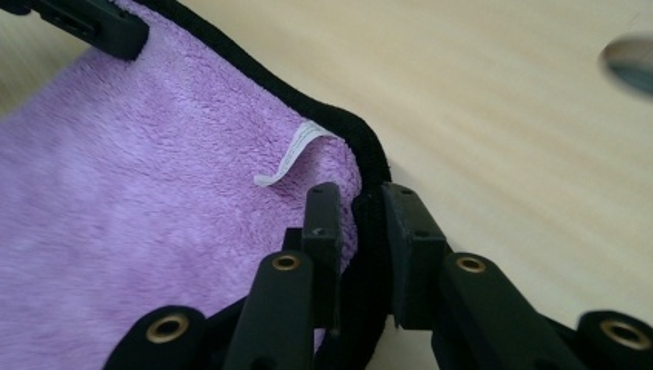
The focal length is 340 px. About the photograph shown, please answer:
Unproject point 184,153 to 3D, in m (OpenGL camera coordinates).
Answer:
(-0.060, 0.013, -0.140)

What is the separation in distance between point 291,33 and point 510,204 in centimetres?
15.4

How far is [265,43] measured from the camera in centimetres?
20.0

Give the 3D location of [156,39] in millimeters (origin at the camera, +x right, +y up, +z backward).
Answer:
(-80, 69, -157)

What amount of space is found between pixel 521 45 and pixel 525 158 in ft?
0.250

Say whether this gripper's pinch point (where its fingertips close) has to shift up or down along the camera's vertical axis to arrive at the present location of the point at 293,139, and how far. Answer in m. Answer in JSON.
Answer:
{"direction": "up", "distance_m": 0.022}

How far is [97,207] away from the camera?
13.5cm

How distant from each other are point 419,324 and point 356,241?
1.05 inches

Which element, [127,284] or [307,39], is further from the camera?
[307,39]

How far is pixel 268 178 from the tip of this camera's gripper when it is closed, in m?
0.030

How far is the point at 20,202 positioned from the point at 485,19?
0.820 ft

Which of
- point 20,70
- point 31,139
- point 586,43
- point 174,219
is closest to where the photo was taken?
point 174,219

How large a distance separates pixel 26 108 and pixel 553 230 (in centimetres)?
24.0

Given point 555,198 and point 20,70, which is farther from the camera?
point 20,70

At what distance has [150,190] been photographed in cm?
13.6

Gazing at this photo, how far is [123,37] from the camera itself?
0.147 meters

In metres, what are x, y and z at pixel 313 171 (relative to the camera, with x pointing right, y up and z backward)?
(-0.004, 0.004, -0.110)

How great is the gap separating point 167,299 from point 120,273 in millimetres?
26

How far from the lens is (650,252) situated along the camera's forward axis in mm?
122

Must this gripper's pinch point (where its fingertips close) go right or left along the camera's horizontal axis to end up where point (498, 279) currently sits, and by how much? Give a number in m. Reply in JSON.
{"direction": "right", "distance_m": 0.024}

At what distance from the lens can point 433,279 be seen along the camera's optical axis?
0.246 feet

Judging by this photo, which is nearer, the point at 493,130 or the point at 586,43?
the point at 493,130

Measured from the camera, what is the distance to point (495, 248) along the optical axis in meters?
0.127

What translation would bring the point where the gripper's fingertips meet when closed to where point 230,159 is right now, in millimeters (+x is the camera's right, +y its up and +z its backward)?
(-46, 16, -17)

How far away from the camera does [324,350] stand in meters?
0.080

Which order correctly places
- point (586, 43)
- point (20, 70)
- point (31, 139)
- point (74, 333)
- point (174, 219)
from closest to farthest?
point (74, 333)
point (174, 219)
point (31, 139)
point (586, 43)
point (20, 70)

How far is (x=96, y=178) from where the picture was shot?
0.142 meters
